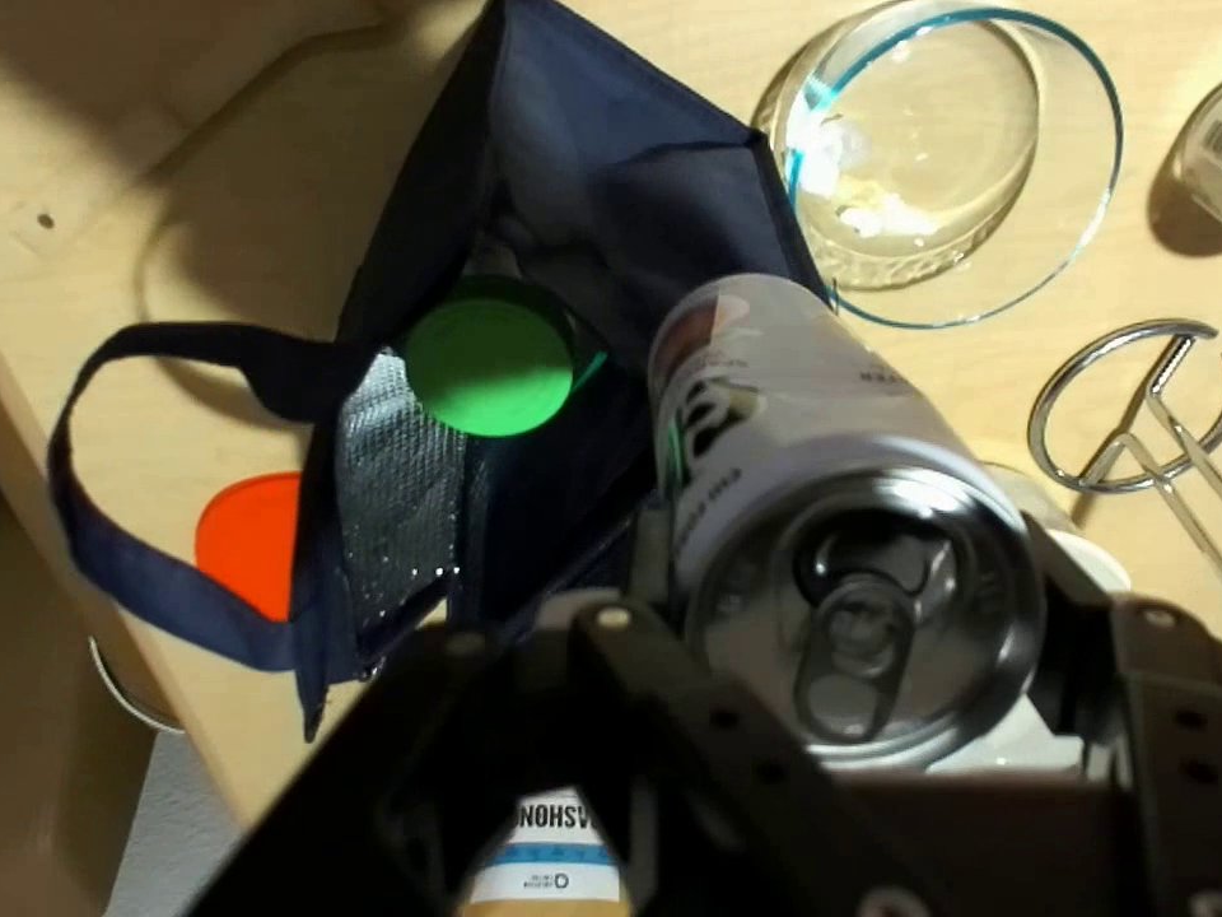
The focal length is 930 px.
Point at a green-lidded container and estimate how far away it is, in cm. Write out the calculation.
Pixel: (490, 363)
Endpoints: (435, 419), (554, 299)
Size in pixels = √((554 − 435)² + (419 − 299)²) = 169 px
True size ≈ 6.2 cm
Distance from the camera = focal length × true size ÷ size in pixels = 930 × 6.2 ÷ 169 = 34.1 cm
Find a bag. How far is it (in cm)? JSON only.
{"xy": [597, 142], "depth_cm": 39.7}
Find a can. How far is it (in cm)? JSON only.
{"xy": [782, 382], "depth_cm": 17.2}
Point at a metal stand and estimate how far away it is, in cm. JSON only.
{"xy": [1139, 406], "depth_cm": 60.8}
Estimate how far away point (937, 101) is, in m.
0.47
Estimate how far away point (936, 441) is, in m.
0.15
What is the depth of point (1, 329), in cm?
52.4
